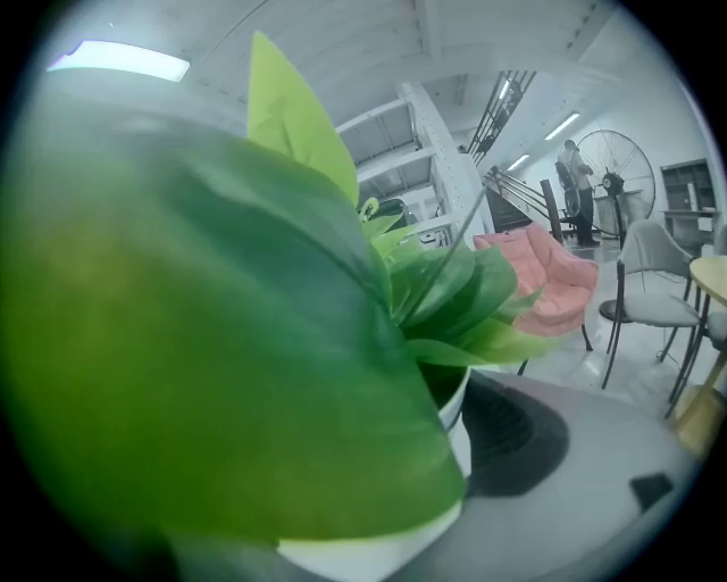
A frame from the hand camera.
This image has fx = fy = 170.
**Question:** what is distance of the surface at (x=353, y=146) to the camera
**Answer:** 1161 mm.

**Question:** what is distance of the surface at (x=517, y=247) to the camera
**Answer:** 1030 mm.

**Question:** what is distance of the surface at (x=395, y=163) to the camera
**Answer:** 881 mm.

